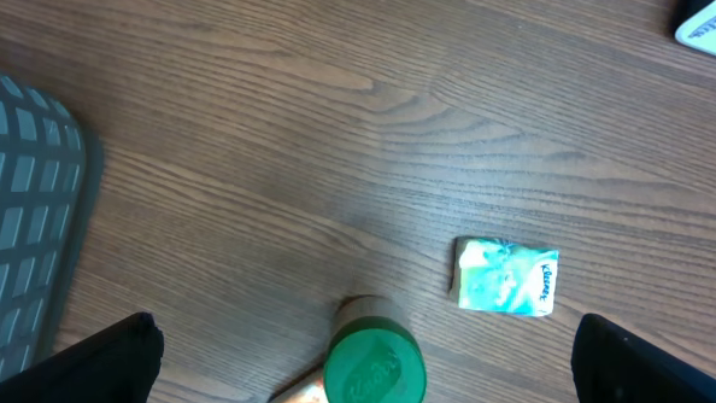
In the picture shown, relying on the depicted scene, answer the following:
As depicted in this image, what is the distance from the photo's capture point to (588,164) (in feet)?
1.064

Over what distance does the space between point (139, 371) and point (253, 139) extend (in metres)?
0.258

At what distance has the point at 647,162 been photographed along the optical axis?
0.324 metres

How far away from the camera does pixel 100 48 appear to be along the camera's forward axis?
12.90 inches

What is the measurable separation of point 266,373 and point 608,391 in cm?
30.3

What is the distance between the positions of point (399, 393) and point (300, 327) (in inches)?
4.48

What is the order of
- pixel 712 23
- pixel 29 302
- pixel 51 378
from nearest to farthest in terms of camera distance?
pixel 51 378 < pixel 29 302 < pixel 712 23

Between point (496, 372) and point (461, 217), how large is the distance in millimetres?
131

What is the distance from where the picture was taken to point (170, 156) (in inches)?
12.88

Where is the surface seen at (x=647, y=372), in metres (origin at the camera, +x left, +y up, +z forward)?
(-0.049, -0.029, 0.067)

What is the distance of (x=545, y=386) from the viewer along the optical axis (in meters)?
0.325

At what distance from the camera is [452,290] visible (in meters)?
0.320

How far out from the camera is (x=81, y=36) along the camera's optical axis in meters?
0.328

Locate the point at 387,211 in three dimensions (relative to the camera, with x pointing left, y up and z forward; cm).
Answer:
(-2.4, -0.8, 32.6)

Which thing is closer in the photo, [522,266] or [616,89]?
[522,266]

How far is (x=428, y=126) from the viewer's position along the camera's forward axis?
0.325 metres

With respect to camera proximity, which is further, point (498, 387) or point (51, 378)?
point (498, 387)

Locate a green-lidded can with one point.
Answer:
[375, 368]
